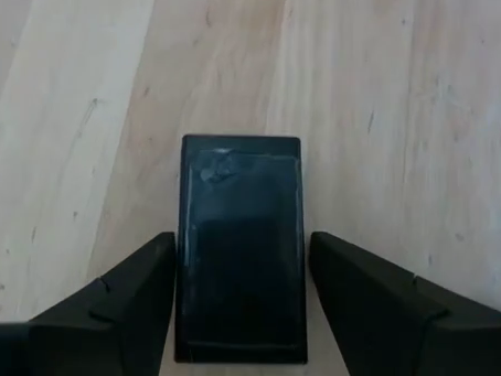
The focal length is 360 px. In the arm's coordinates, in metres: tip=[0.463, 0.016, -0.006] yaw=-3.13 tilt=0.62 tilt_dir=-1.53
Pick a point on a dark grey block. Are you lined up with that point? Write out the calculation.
Dark grey block: pixel (241, 249)
Spot straight below the gripper: (241, 243)
Offset right in the picture ~ -0.001 m
Offset up in the picture ~ -0.003 m
Picture right, in the arm's axes = (cos(yaw), sin(yaw)) = (cos(-3.13), sin(-3.13)) = (-1.000, -0.012)
Picture up, in the arm's axes = (-sin(yaw), cos(yaw)) = (0.012, -1.000)
Move = offset right * picture right + offset up * picture up = -0.001 * (-1.000, -0.012) + (-0.003) * (0.012, -1.000) = (0.001, 0.003) m
Goal = tip + move = (0.463, 0.016) + (0.001, 0.003) = (0.464, 0.019) m
Distance to move = sqrt(0.001**2 + 0.003**2) = 0.003 m
Lined up (within 0.02 m)? 0.003 < 0.02, so yes
